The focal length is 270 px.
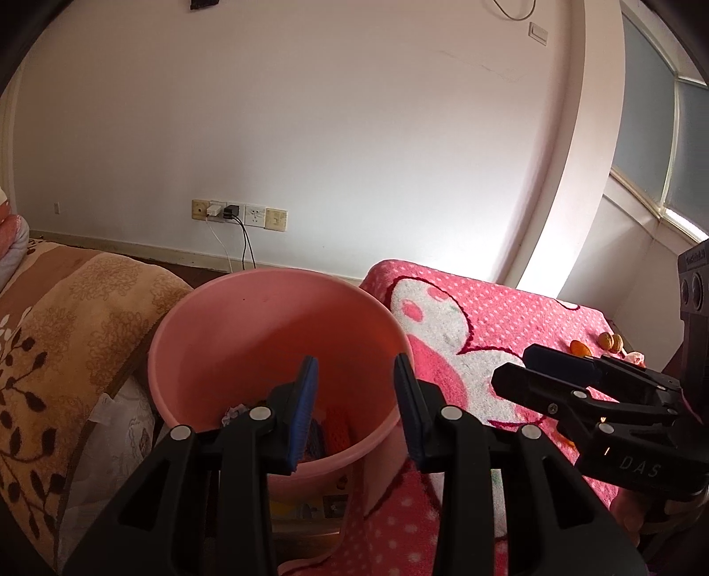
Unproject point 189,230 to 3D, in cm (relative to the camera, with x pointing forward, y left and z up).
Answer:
(102.3, 73.1, 27.4)

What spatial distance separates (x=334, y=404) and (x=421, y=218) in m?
0.826

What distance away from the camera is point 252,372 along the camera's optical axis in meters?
0.326

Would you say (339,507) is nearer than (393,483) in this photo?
No

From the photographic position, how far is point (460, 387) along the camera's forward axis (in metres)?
0.242

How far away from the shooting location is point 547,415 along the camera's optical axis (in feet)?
0.310

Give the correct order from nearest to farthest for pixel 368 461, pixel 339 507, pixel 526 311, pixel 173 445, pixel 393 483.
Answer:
pixel 173 445 → pixel 393 483 → pixel 368 461 → pixel 339 507 → pixel 526 311

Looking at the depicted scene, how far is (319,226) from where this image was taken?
1023 mm

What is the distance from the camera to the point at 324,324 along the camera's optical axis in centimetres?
31.3

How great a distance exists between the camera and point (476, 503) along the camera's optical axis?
4.3cm

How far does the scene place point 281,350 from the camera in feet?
1.092

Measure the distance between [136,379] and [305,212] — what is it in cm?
85.3

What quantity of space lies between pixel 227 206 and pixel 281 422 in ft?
3.529

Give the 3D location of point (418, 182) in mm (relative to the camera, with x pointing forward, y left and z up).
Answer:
(915, -230, 399)

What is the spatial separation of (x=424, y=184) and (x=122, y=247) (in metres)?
1.507

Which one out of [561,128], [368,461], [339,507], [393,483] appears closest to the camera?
[393,483]

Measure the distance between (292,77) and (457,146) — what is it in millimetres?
632

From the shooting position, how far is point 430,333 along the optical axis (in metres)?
0.294

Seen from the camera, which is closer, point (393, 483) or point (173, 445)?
point (173, 445)

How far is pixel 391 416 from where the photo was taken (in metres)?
0.167

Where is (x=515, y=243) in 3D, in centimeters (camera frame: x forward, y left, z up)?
(102.5, -69.1, 21.4)

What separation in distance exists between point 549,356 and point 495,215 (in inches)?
39.17
